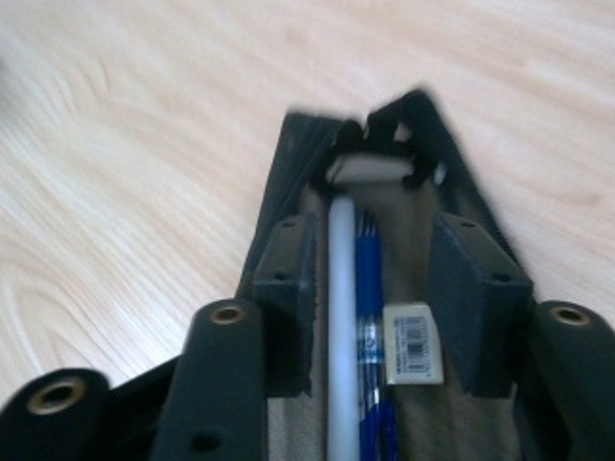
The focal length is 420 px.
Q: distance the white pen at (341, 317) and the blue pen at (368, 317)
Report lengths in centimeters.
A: 1.2 cm
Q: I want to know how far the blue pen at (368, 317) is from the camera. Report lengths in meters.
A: 0.185 m
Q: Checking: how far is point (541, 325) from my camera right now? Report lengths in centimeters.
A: 6.6 cm
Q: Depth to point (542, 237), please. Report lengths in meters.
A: 0.190 m
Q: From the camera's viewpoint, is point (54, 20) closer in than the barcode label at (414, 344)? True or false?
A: false
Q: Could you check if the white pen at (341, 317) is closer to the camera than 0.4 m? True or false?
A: true
